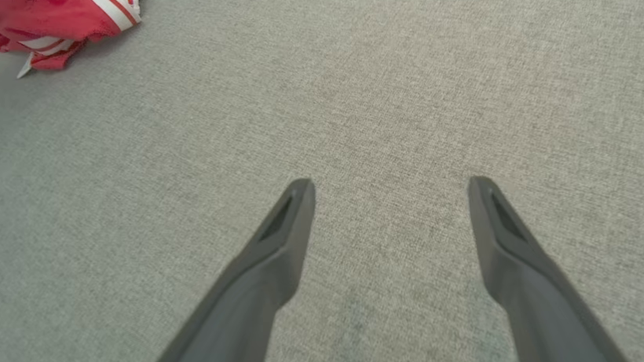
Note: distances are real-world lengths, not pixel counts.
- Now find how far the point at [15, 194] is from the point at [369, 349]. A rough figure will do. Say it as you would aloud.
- Twenty-five centimetres
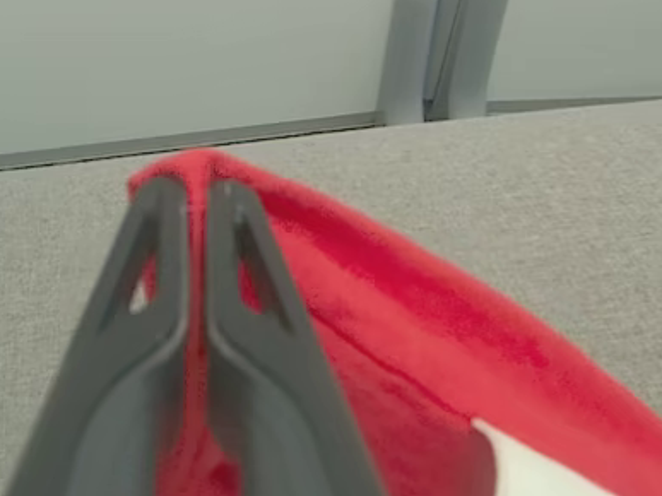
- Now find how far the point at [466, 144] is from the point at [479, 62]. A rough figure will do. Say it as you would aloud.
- Forty-two centimetres
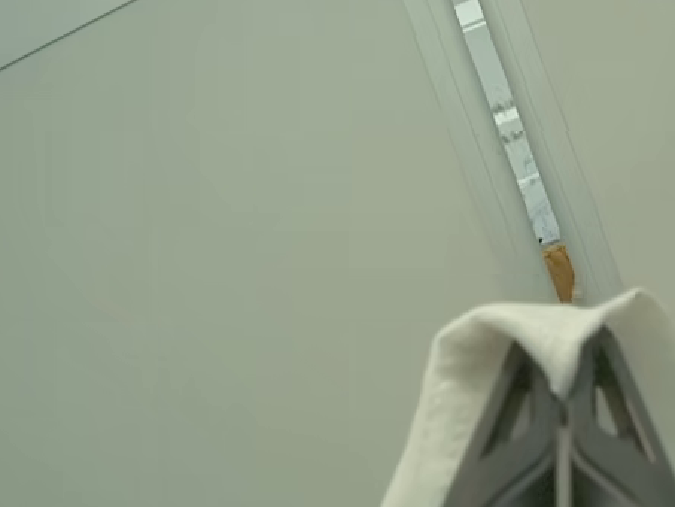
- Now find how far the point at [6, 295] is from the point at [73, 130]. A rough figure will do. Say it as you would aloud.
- Seventeen centimetres
